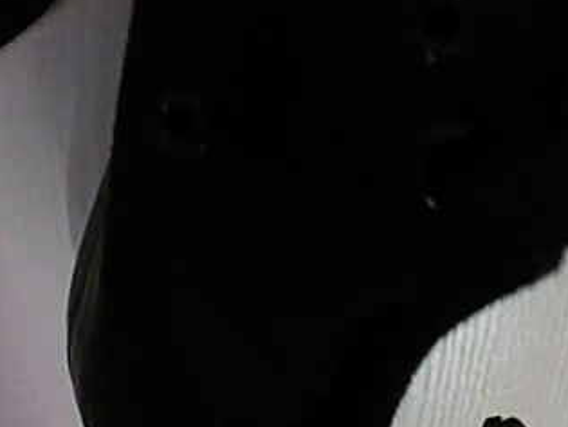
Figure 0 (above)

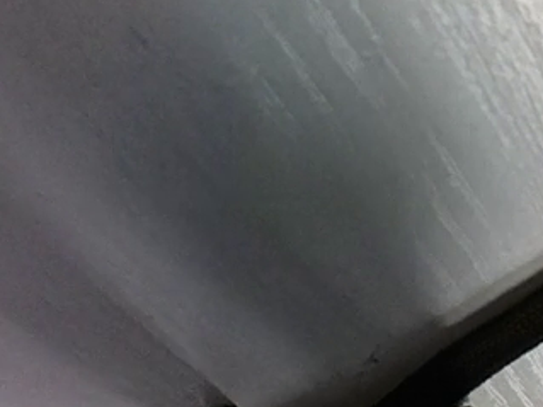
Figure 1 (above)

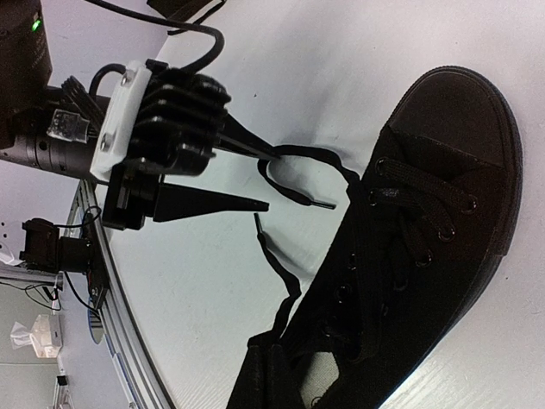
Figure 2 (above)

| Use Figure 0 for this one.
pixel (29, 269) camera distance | 6.3 inches. |
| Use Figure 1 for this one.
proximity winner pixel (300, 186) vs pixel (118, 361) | Pixel (300, 186). |
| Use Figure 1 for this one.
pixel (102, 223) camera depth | 2.9 inches. |
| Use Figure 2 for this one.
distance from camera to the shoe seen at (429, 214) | 4.8 inches. |
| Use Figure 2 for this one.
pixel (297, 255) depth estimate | 8.6 inches. |
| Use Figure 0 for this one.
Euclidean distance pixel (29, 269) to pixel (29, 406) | 2.1 inches. |
